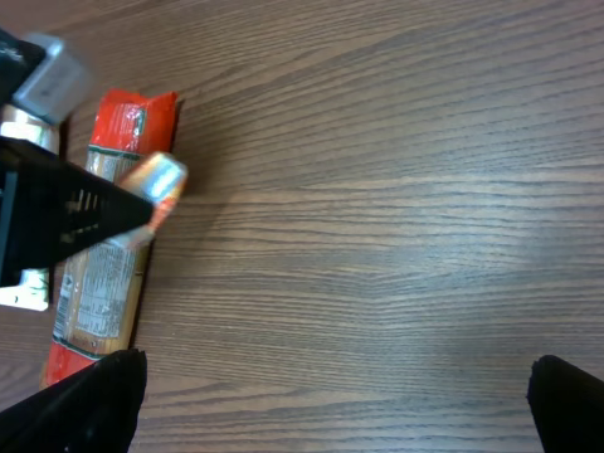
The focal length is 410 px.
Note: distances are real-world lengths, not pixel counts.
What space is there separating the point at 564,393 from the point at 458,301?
0.720 ft

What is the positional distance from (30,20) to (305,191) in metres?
0.422

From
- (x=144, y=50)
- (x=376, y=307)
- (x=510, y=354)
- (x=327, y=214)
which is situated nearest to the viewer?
(x=510, y=354)

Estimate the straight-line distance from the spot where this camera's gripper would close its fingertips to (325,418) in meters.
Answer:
0.252

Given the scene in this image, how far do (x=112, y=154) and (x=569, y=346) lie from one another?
1.304ft

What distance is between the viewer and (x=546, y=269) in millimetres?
265

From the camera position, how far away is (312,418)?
1.058 ft

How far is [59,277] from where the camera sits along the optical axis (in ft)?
1.471

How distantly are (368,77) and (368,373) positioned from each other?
0.772 feet

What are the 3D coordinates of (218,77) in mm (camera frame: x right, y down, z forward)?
(-78, -141, 391)

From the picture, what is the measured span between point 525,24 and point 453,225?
0.158 meters

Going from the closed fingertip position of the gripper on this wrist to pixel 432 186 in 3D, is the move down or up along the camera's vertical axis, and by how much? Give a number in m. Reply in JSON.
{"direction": "up", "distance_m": 0.064}

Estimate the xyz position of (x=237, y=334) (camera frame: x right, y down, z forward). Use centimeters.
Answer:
(-5.5, 9.2, 35.7)

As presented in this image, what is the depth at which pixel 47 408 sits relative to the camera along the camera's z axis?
0.230ft

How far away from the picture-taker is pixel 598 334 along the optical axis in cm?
25.0

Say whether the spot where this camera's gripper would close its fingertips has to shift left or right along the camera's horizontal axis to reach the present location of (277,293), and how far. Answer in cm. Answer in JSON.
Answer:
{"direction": "left", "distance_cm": 2.8}

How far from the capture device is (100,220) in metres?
0.279

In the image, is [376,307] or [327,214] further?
[327,214]

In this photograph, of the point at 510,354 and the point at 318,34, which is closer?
the point at 510,354

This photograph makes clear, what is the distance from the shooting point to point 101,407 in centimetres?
8.3

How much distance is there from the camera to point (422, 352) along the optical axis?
0.963 feet

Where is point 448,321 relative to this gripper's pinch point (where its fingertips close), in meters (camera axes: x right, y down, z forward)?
(0.098, 0.035, 0.193)

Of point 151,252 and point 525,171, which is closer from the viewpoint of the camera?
point 525,171

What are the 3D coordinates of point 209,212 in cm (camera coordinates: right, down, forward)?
(-8.3, -1.3, 38.0)

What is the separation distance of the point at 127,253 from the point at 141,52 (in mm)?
211

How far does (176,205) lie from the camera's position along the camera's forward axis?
39.6 cm

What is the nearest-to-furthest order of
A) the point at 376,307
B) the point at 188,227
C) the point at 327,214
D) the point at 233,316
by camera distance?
1. the point at 376,307
2. the point at 327,214
3. the point at 233,316
4. the point at 188,227
